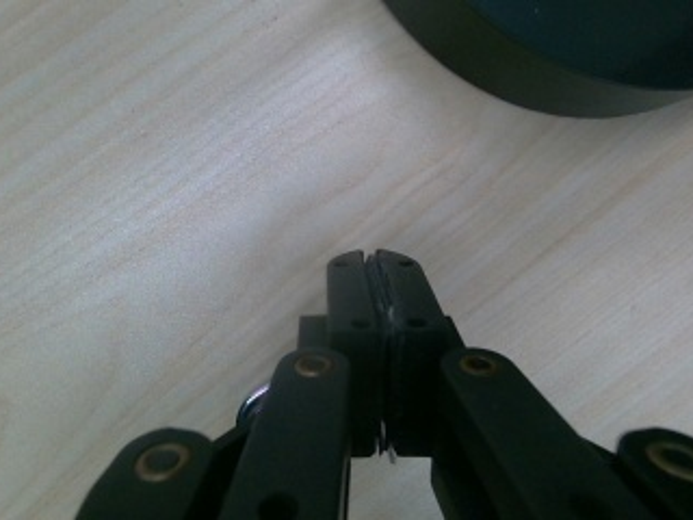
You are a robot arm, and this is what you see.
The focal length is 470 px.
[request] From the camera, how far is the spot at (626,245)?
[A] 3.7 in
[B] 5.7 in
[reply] [B] 5.7 in
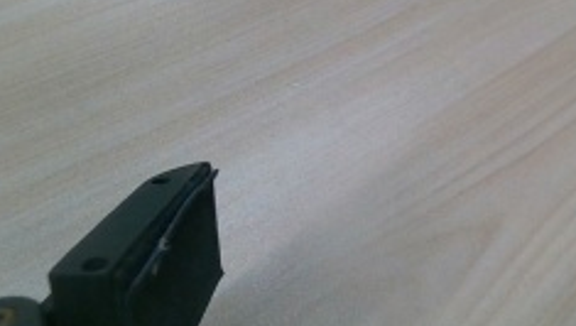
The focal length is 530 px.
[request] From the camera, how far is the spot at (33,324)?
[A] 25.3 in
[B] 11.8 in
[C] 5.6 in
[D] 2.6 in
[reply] [D] 2.6 in
